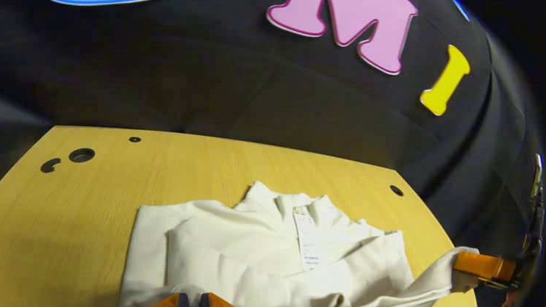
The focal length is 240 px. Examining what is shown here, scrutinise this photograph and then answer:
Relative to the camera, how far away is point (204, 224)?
317 mm

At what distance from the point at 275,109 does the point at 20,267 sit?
586 millimetres

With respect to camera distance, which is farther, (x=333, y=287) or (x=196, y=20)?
(x=196, y=20)

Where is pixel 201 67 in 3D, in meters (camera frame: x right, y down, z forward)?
(-0.126, -0.201, 0.430)

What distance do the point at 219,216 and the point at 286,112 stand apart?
12.94 inches

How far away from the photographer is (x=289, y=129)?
607mm

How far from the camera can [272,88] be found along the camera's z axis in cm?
49.6

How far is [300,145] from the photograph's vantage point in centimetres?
65.9

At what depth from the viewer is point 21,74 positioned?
0.844 feet

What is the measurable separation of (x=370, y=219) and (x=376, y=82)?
356mm

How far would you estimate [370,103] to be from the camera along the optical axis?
566mm

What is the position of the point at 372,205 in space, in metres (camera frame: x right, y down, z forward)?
(0.267, 0.133, 0.561)

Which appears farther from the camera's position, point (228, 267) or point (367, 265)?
point (367, 265)

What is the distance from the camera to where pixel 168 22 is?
331mm

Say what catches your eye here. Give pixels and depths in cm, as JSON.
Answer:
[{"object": "wooden table", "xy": [37, 255], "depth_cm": 15.5}, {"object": "cream garment", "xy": [256, 247], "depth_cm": 31.5}, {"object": "white tag", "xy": [309, 241], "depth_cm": 36.0}]

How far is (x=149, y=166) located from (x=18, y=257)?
0.314m

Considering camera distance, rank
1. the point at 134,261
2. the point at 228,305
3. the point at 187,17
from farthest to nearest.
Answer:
the point at 187,17 > the point at 134,261 > the point at 228,305

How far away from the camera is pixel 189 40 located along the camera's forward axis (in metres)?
0.373
